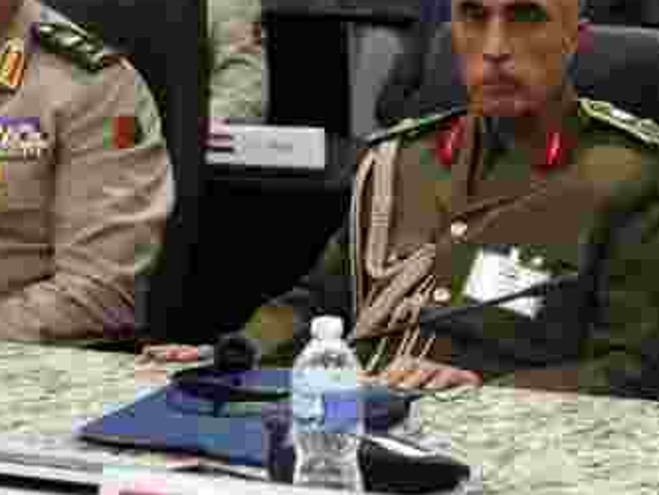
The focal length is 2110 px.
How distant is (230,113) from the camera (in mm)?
4573

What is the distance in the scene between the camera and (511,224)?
250cm

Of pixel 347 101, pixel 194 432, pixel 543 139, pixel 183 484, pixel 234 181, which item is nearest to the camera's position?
pixel 183 484

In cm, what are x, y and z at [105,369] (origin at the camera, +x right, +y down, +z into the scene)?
(-20, 11, 193)

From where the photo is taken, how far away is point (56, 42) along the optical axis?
8.79 feet

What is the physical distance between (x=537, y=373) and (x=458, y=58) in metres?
0.63

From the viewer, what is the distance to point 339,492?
4.50ft

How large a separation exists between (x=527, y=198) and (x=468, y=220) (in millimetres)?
84

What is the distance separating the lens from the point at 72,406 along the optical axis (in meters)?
1.79

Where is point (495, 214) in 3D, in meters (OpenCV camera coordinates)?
(0.20, -0.04, 2.51)

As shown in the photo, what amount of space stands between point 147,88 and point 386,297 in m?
0.42

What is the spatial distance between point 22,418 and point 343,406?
0.33 meters

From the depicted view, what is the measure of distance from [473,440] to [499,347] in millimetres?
789

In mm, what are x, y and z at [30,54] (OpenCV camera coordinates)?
(-373, -243, 2700)

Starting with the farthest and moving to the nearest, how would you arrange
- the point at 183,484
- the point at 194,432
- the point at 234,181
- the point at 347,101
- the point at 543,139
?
the point at 347,101 > the point at 234,181 > the point at 543,139 > the point at 194,432 > the point at 183,484

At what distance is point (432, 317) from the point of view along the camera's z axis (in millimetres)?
2007

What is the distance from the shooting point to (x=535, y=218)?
8.15 feet

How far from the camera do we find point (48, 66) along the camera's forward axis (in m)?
2.68

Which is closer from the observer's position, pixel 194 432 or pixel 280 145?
pixel 194 432

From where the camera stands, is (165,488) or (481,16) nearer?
(165,488)

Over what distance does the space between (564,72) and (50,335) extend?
27.6 inches

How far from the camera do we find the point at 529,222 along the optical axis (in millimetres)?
2486
